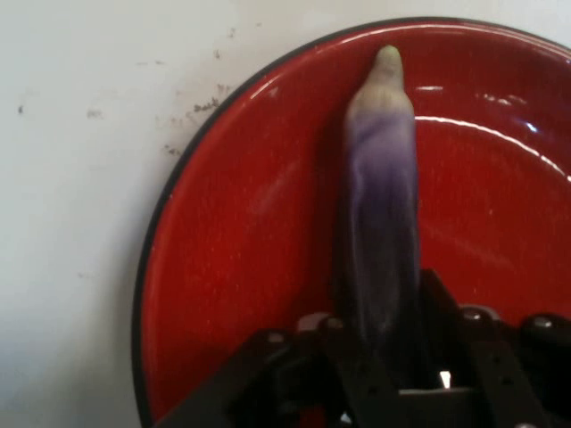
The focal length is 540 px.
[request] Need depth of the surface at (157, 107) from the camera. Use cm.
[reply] about 23.3 centimetres
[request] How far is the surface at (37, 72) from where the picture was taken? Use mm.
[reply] about 230 millimetres
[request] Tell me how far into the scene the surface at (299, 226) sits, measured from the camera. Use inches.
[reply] about 8.7 inches
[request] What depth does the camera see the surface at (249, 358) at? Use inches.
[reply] about 5.0 inches
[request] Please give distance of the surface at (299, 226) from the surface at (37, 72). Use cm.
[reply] about 12.8 centimetres
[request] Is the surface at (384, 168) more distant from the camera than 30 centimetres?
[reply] no
